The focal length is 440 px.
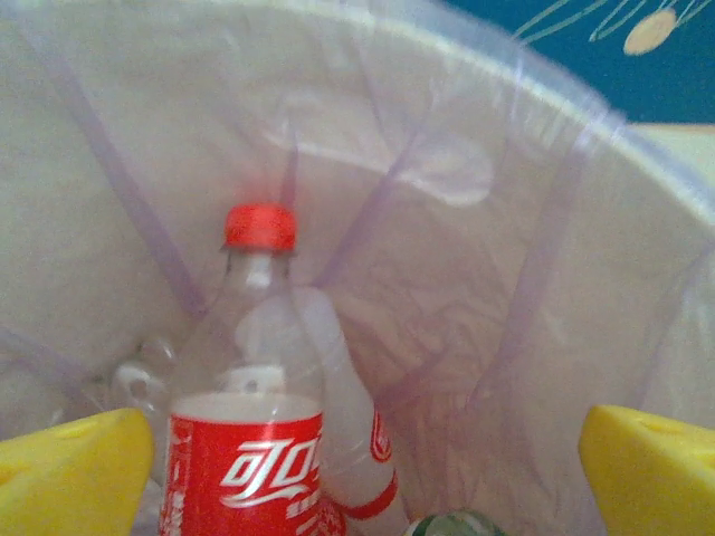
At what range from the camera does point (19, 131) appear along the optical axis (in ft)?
0.408

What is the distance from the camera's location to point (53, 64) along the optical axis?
4.65 inches

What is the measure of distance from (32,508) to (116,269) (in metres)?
0.139

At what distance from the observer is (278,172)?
0.569 ft

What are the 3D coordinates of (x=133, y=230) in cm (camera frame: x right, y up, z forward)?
(-9.1, 1.5, 17.6)

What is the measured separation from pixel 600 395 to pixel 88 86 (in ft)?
0.606

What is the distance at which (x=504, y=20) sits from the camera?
0.299 m

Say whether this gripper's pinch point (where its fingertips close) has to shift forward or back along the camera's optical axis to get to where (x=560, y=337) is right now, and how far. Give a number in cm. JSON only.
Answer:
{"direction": "forward", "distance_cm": 5.6}

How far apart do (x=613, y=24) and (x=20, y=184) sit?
376mm

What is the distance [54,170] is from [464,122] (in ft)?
0.431

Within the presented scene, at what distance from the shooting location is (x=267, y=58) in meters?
0.137

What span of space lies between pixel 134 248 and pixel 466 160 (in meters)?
0.137

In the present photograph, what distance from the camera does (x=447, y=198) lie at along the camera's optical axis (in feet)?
0.518

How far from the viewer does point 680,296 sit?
0.113 m

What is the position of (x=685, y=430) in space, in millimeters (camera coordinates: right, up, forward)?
(58, -29, 77)

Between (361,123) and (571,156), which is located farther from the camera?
(361,123)

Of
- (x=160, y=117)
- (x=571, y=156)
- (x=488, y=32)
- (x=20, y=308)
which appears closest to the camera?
(x=571, y=156)

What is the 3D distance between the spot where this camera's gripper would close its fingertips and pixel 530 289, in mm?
88

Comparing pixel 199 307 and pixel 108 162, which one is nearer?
pixel 108 162

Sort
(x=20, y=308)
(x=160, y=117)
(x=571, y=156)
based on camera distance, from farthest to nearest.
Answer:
(x=20, y=308), (x=160, y=117), (x=571, y=156)

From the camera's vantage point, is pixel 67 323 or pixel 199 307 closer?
pixel 67 323

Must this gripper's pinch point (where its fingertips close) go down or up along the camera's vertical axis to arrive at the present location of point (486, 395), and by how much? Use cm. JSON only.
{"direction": "down", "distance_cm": 2.4}

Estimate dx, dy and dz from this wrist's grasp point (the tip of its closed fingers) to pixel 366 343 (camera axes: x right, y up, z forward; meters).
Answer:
(0.004, -0.008, 0.157)

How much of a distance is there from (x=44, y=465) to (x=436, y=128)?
0.129 meters

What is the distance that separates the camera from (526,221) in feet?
0.468

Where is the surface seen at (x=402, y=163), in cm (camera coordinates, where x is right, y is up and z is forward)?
(1.6, 3.7, 15.7)

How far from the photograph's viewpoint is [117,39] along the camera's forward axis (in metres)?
0.122
